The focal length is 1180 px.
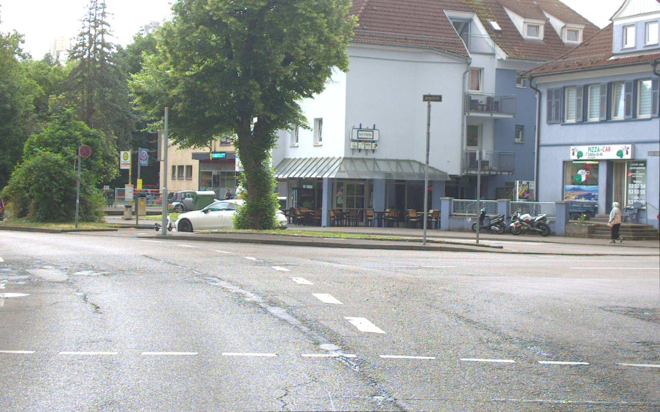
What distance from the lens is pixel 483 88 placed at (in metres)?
60.5

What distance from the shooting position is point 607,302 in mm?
17445

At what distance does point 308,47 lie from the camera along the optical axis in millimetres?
35019

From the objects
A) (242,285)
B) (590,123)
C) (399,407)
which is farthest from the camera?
(590,123)

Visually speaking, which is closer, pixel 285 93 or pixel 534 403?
pixel 534 403

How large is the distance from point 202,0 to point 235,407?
28363mm

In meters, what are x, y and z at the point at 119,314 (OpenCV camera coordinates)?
(-2.41, 1.30, 13.62)

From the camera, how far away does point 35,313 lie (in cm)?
1361

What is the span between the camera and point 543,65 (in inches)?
2414

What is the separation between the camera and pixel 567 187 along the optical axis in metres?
53.5

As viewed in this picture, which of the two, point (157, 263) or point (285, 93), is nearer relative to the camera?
point (157, 263)

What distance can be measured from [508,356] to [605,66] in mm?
41437

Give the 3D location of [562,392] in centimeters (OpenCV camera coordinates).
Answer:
(182, 147, 913)

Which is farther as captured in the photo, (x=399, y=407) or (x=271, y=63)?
(x=271, y=63)

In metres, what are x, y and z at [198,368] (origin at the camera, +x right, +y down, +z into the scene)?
(-1.06, 1.36, 9.66)

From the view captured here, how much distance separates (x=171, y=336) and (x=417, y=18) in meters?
49.3

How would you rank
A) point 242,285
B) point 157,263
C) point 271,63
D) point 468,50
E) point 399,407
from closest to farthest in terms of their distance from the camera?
point 399,407
point 242,285
point 157,263
point 271,63
point 468,50

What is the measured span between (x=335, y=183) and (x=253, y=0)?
84.4 feet

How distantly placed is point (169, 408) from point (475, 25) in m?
56.8

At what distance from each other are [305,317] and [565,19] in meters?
52.9

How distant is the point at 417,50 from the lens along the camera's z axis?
57.6 m

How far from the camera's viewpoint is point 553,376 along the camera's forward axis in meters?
9.81

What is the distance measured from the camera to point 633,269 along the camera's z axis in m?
26.8
